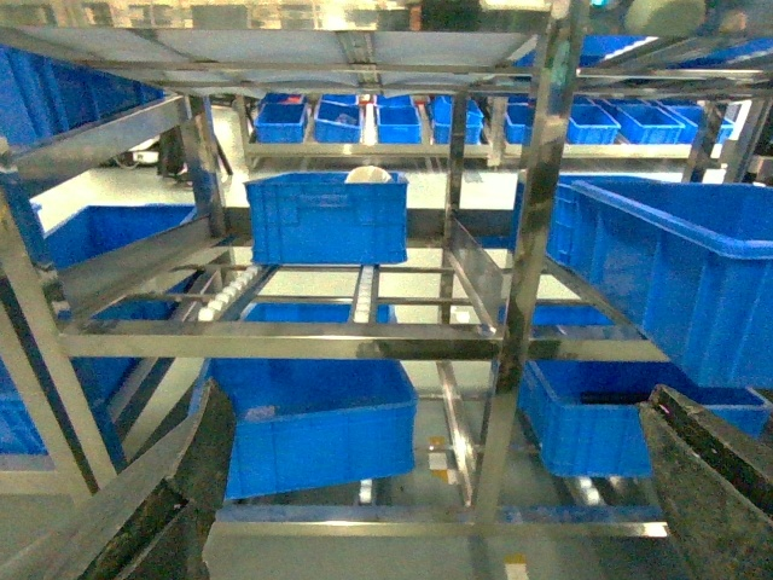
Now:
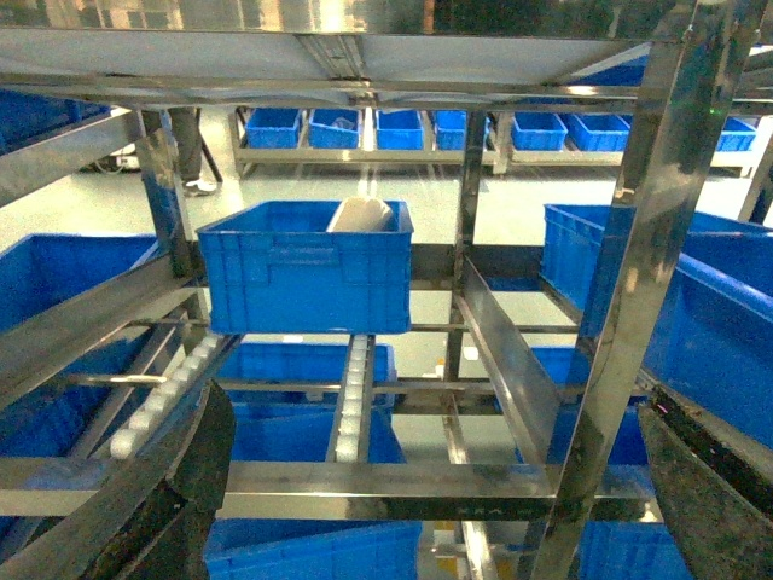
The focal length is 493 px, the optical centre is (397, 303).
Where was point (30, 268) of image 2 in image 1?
[90, 230]
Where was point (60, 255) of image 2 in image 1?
[114, 220]
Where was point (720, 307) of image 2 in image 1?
[621, 219]
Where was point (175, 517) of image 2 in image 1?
on the gripper
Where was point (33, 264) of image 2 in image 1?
[92, 227]
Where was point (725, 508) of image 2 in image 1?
on the gripper
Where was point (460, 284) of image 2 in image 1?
[449, 241]
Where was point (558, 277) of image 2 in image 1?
hidden
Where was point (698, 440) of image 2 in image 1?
on the gripper
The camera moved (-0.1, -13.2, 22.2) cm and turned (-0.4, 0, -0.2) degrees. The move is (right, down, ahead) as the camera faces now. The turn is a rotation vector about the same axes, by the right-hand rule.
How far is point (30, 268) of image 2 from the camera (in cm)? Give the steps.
In image 1: (90, 230)
Lens distortion: small
Without the rotation = (90, 230) rotated by (0.4, 0, 0.2) degrees = (90, 225)
Disparity in x = 90 - 30 = 60 px
Pixels from centre = 90 - 397 = -307 px
Depth = (focal length * move right - pixels from centre * move ahead) / disparity = (493 * (-0.1) - (-307) * 22.2) / 60 = (-49.3 - (-6815.4)) / 60 = 6766.1 / 60 = 112.8 cm
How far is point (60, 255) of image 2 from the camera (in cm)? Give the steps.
In image 1: (114, 220)
Lens distortion: small
Without the rotation = (114, 220) rotated by (0.4, 0, 0.2) degrees = (114, 215)
Disparity in x = 114 - 60 = 54 px
Pixels from centre = 114 - 397 = -283 px
Depth = (focal length * move right - pixels from centre * move ahead) / disparity = (493 * (-0.1) - (-283) * 22.2) / 54 = (-49.3 - (-6282.6)) / 54 = 6233.3 / 54 = 115.4 cm
